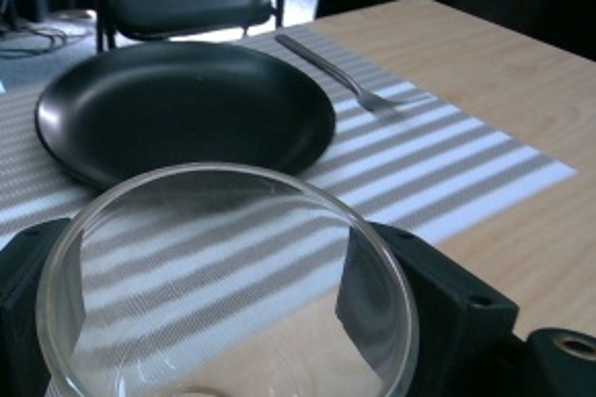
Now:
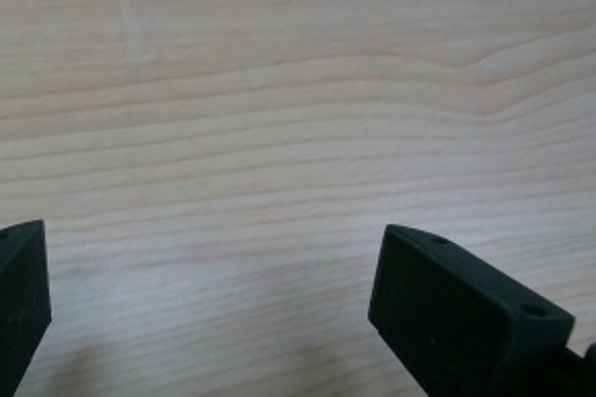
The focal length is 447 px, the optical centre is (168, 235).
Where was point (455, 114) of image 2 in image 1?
out of view
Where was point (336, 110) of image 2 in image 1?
out of view
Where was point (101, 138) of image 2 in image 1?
out of view
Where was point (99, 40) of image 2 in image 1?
out of view
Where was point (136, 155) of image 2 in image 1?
out of view
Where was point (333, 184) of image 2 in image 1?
out of view
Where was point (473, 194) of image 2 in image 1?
out of view
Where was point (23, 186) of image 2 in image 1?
out of view
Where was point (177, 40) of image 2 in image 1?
out of view
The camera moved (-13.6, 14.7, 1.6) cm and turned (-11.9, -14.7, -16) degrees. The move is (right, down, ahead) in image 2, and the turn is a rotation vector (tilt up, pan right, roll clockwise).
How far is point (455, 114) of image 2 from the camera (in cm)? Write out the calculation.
Same point in image 1: out of view, so can't triangulate
Depth by eye ≈ 15.1 cm
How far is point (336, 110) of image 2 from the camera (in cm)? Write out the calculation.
Same point in image 1: out of view, so can't triangulate
Depth by eye ≈ 15.4 cm
